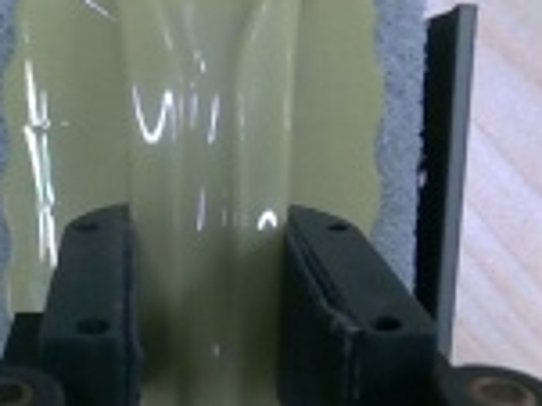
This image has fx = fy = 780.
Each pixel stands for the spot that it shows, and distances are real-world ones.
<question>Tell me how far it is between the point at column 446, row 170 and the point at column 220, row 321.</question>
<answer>5.3 centimeters</answer>
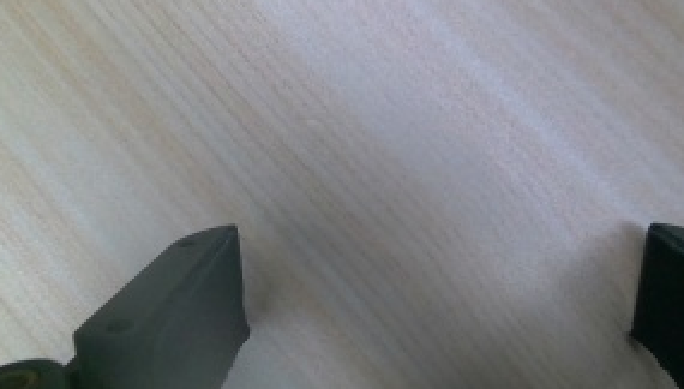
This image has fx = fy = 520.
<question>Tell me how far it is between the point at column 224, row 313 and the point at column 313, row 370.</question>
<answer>3.1 centimeters</answer>
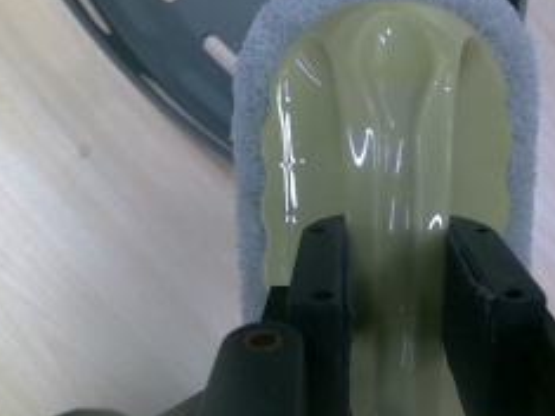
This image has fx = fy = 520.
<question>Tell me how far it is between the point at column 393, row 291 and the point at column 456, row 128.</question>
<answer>3.9 centimeters</answer>
